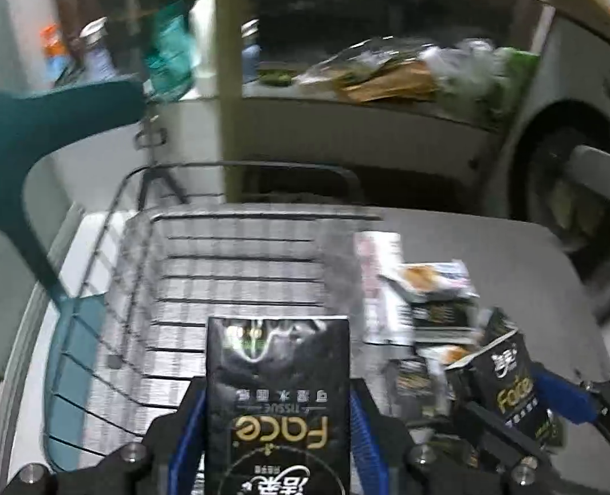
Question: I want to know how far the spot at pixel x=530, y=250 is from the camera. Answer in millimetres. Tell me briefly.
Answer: Relative to the camera, the spot at pixel x=530, y=250 sits at a depth of 474 millimetres.

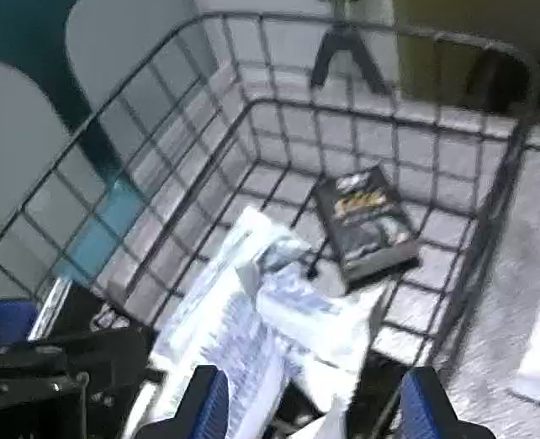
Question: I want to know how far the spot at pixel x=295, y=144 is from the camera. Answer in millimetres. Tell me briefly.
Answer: Relative to the camera, the spot at pixel x=295, y=144 sits at a depth of 386 millimetres.

